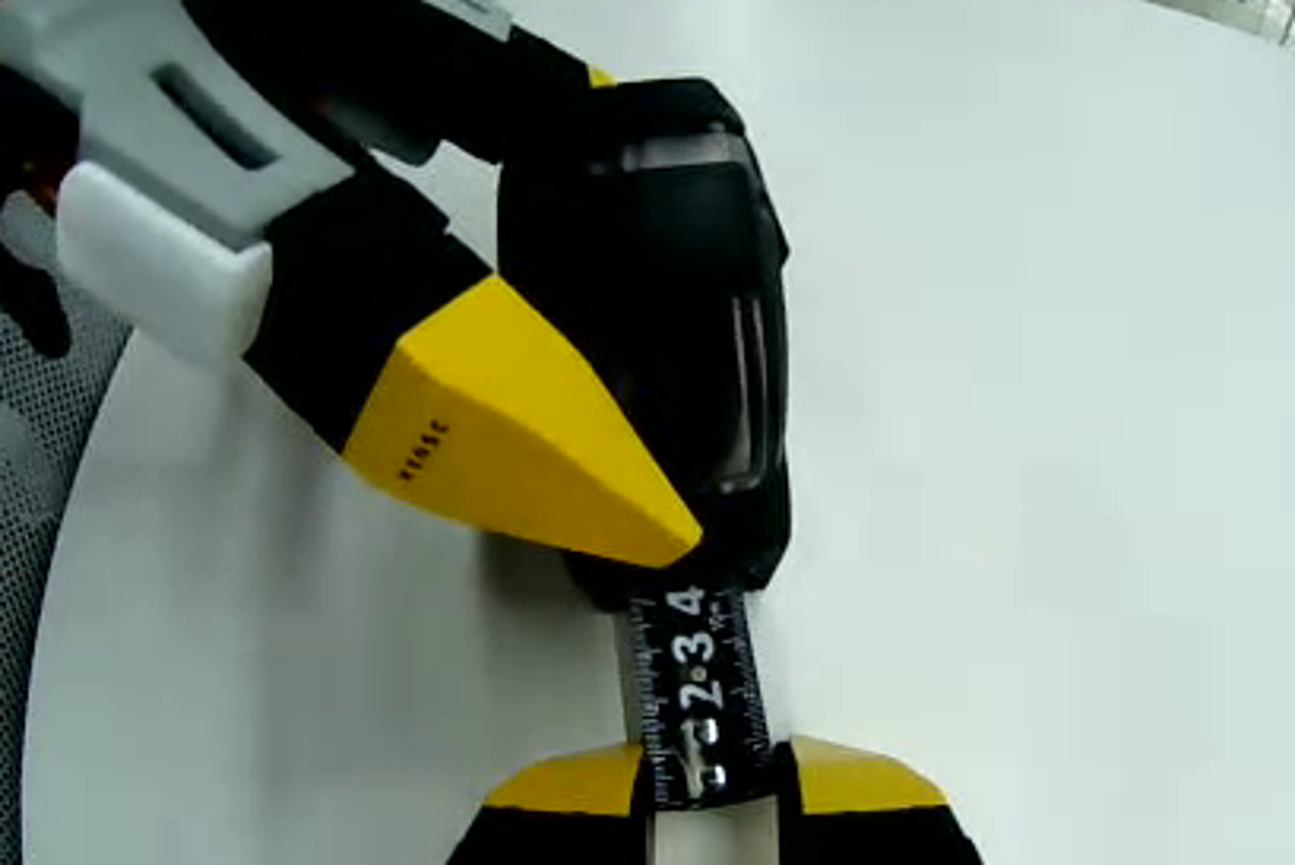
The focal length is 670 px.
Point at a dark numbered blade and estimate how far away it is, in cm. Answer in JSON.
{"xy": [685, 641], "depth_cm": 12.0}
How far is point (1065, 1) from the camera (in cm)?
36.2
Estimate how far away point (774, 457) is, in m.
0.110
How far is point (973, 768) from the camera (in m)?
0.118
